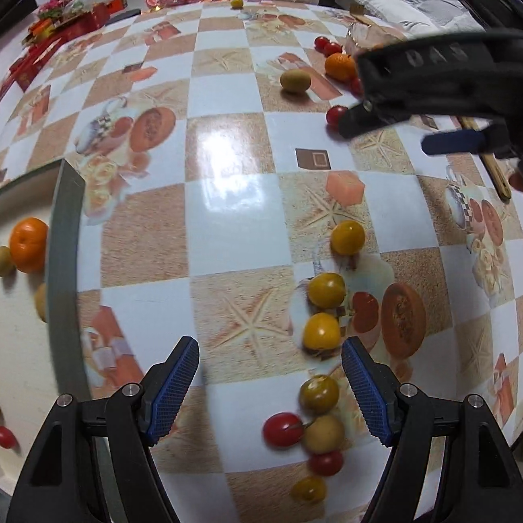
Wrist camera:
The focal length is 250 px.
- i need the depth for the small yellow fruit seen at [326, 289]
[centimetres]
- Estimated at 13.7 cm.
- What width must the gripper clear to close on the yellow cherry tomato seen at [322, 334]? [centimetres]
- Around 2.1 cm, I'd say.
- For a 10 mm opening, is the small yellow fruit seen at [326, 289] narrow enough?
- no
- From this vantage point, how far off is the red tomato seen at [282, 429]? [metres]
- 0.120 m, roughly.
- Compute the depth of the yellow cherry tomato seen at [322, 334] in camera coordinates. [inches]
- Roughly 5.2 in from the viewpoint.
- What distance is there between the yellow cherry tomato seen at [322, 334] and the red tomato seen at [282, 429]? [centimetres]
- Best guess: 6.0 cm.
